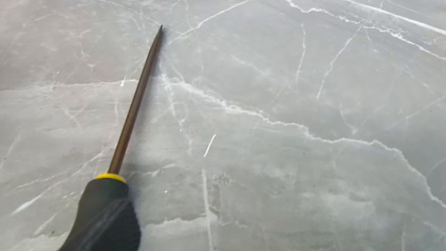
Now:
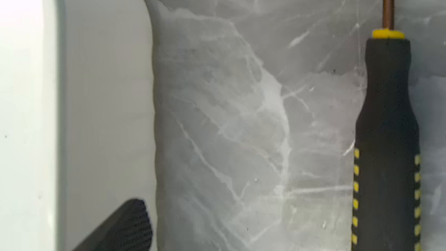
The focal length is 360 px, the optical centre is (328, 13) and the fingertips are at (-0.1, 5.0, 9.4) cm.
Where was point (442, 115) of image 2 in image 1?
out of view
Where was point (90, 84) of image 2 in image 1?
out of view
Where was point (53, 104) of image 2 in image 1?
out of view
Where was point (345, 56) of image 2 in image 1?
[69, 215]
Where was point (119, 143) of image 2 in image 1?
out of view
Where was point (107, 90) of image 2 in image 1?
out of view
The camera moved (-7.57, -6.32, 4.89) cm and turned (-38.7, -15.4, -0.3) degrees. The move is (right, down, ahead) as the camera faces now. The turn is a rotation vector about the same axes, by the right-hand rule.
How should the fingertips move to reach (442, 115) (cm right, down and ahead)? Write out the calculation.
Same point in image 1: out of view, so can't triangulate
Estimated depth: about 14.9 cm
Right of the camera: about 4.7 cm
Down from the camera: about 3.9 cm
From the fingertips = (right, down, depth) - fingertips = (4.7, 3.9, 14.9) - (-0.1, 5.0, 9.4) = (4.8, -1.1, 5.5) cm
Between the fingers? no
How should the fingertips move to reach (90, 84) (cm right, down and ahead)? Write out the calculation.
Same point in image 1: out of view, so can't triangulate
Estimated depth: about 13.2 cm
Right of the camera: about -8.7 cm
Down from the camera: about 2.4 cm
From the fingertips = (right, down, depth) - fingertips = (-8.7, 2.4, 13.2) - (-0.1, 5.0, 9.4) = (-8.6, -2.6, 3.8) cm
Between the fingers? no
